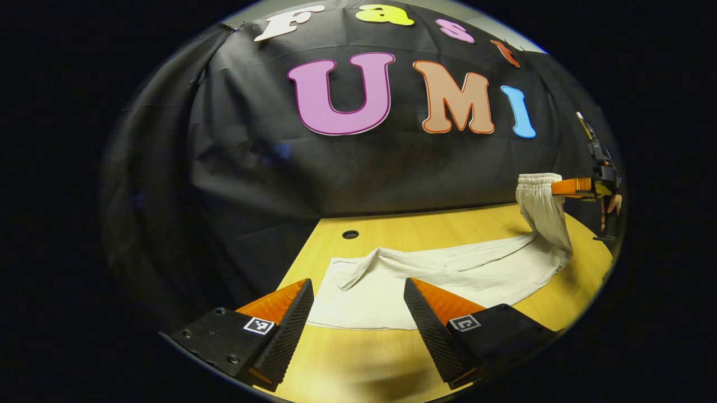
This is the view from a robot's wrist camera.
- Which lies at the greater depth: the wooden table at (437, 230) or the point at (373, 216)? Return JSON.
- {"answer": "point at (373, 216)"}
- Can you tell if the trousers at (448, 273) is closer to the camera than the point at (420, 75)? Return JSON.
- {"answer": true}
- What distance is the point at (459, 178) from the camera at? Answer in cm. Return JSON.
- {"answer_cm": 54.9}
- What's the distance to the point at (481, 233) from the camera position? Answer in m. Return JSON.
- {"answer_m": 0.449}
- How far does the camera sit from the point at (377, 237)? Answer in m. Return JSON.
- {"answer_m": 0.511}
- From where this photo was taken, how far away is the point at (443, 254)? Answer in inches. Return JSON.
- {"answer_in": 15.1}
